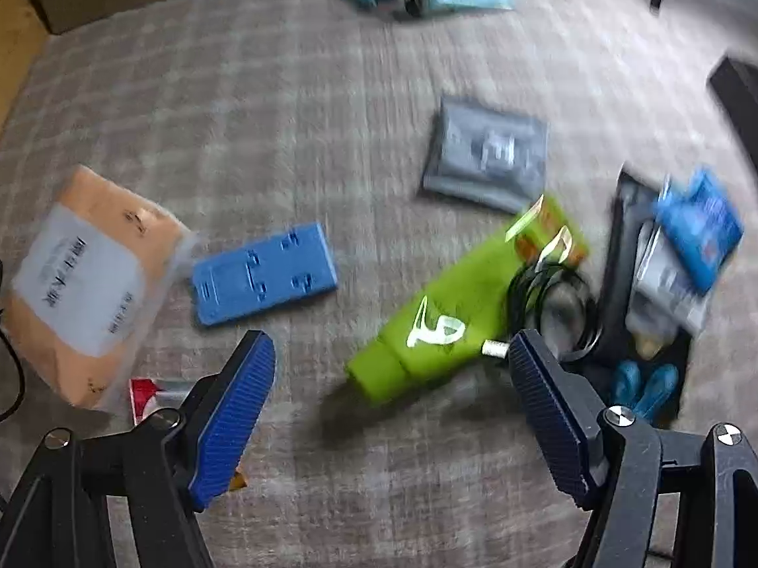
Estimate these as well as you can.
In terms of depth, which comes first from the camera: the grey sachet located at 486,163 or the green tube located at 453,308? green tube
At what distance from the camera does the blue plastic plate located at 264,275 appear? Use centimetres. 18.3
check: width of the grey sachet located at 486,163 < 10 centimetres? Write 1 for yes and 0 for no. 1
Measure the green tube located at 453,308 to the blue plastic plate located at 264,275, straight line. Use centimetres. 8.8
